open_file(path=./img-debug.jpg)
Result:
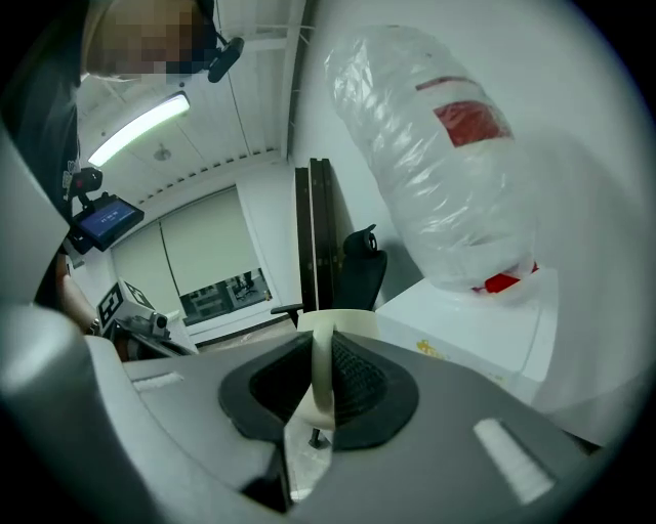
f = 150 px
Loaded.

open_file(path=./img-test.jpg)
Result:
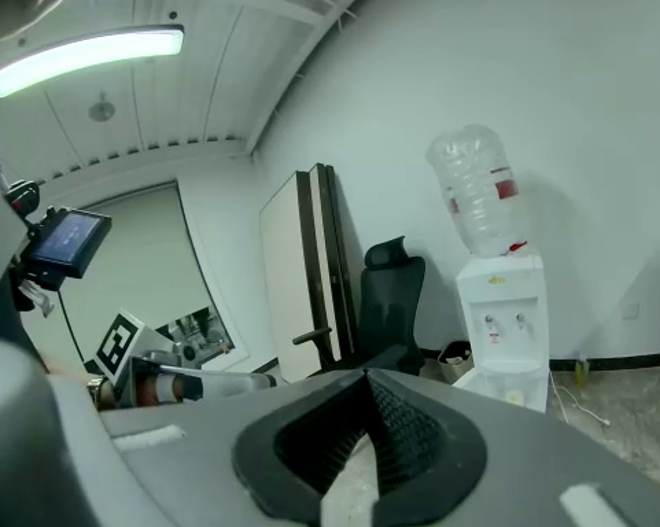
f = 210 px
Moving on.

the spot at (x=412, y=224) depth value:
118.9 cm.
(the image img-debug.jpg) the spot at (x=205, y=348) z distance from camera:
203.4 cm.
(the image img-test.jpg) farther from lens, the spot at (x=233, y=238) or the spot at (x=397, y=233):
The spot at (x=233, y=238).
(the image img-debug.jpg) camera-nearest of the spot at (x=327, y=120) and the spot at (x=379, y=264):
The spot at (x=379, y=264).
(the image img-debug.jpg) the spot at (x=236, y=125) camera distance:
141.9 cm.
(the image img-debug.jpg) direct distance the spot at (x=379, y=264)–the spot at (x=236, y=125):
230.4 cm.
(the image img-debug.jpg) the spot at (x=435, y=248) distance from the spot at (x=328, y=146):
132.8 cm.
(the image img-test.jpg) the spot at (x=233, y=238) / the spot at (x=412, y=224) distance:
199.4 cm.
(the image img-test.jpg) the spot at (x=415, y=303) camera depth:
93.5 cm.
